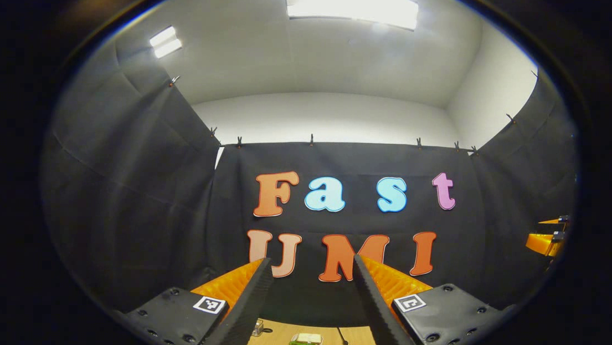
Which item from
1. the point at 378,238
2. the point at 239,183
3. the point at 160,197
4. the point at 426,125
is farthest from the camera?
the point at 426,125

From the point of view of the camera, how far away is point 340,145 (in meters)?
1.13

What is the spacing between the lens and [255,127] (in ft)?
7.04

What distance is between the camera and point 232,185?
106.5 centimetres

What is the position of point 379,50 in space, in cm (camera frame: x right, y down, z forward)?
(87.0, -167.2, 151.3)

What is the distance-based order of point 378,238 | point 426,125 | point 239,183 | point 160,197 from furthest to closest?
1. point 426,125
2. point 239,183
3. point 378,238
4. point 160,197

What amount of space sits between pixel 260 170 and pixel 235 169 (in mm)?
182

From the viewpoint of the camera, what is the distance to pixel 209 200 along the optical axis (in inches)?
38.11

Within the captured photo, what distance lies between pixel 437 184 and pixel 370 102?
6.129 feet

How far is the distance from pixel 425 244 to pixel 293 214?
755mm

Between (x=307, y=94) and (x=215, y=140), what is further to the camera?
(x=307, y=94)

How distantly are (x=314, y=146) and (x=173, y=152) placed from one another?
0.84 meters

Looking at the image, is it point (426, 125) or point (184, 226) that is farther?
point (426, 125)

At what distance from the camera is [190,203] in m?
0.81

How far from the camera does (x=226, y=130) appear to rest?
216.8 centimetres

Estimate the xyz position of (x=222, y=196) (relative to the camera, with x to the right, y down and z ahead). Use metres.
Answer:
(-0.521, 0.167, 1.008)

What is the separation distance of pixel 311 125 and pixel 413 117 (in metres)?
1.41

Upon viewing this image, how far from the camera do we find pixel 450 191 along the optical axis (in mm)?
771

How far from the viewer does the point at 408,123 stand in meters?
1.98

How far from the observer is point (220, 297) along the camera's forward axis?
7.1cm

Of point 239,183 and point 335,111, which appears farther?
point 335,111

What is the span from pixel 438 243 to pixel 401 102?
7.591ft

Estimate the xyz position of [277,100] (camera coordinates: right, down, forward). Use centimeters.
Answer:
(-40.4, -117.9, 232.9)
